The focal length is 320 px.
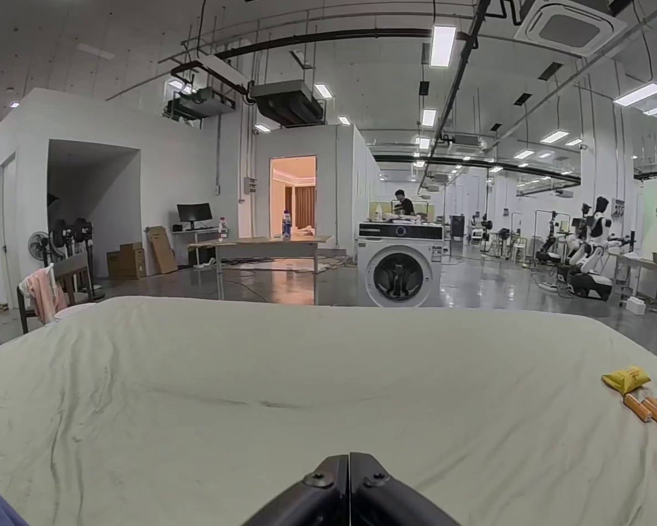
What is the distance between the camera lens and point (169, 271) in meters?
5.492

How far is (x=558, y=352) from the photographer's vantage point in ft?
2.031

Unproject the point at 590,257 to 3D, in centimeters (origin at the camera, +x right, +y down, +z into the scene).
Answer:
(384.3, -26.4, 363.9)

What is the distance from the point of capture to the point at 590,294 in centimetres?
360.4

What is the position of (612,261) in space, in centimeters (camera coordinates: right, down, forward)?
(489.0, -28.0, 406.3)

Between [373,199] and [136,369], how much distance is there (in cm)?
808.0

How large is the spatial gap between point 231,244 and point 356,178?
552.3cm

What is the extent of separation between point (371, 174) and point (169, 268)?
544.1cm

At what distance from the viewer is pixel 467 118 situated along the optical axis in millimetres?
7930

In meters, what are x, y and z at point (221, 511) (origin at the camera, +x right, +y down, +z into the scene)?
(-0.123, 0.257, 0.255)

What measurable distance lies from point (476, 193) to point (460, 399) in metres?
8.031

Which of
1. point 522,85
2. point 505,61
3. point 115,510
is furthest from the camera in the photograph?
point 522,85

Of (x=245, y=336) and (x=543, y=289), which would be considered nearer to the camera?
(x=245, y=336)

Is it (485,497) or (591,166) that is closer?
(485,497)

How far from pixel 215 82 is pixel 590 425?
7674 mm

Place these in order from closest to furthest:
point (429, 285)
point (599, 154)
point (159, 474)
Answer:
point (159, 474) → point (429, 285) → point (599, 154)

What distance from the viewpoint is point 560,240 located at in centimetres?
646.1

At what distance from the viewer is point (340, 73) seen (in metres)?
8.039

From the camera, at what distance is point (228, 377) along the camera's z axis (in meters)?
0.550

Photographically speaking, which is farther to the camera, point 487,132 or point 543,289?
point 487,132

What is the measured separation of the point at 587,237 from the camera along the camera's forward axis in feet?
12.691

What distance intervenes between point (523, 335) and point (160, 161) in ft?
21.186

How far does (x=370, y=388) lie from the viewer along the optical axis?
512mm
